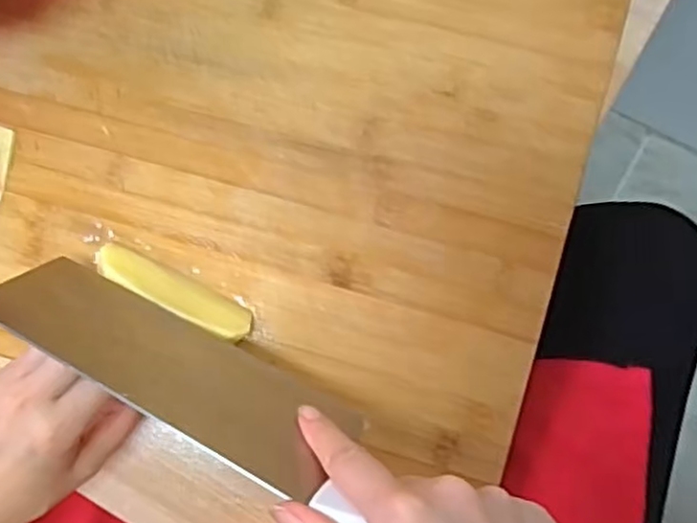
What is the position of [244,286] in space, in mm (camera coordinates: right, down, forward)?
(-60, 14, 392)

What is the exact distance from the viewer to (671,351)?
0.494m

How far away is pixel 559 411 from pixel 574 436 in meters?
0.015

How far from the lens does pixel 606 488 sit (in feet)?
1.394

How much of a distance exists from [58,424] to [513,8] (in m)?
0.338

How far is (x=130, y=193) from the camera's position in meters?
0.390

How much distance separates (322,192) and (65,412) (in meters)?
0.186

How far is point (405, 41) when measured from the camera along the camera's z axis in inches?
16.45

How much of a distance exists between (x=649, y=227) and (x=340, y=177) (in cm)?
23.1

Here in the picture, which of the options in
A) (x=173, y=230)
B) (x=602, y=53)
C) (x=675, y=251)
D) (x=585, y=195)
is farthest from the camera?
(x=585, y=195)

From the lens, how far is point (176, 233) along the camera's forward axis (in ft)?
1.284

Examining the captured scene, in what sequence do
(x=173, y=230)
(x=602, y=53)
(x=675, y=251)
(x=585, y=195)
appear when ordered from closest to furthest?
(x=173, y=230), (x=602, y=53), (x=675, y=251), (x=585, y=195)

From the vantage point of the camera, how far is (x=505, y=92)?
0.423 metres

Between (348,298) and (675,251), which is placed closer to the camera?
(348,298)

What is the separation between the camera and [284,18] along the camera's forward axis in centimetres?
40.8

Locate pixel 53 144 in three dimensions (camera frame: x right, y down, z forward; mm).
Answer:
(-175, -70, 386)

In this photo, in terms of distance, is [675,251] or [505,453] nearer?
[505,453]

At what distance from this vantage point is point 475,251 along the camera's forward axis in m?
0.413

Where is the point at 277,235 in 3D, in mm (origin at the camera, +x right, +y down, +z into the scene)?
(-42, -15, 397)

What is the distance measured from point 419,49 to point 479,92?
0.042 meters

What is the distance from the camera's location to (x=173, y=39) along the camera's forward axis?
1.309ft

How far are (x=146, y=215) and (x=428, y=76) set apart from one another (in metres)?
0.183
